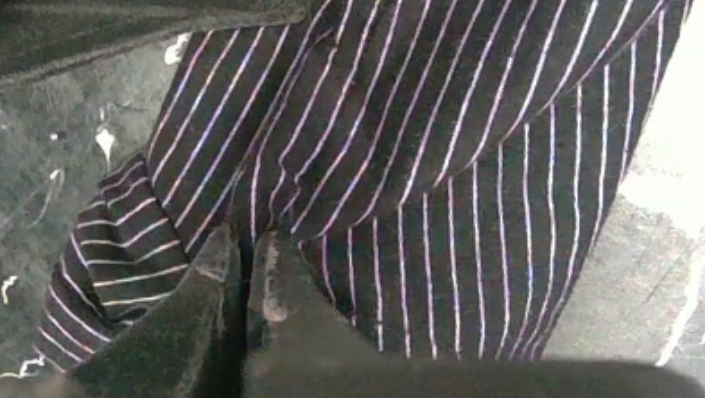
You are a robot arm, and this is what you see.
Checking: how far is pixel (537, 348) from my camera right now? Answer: 179 mm
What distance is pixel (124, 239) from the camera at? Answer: 175 mm
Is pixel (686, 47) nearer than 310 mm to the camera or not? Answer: Yes
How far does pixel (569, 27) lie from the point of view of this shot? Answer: 145 mm
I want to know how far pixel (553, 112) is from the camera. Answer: 157 mm
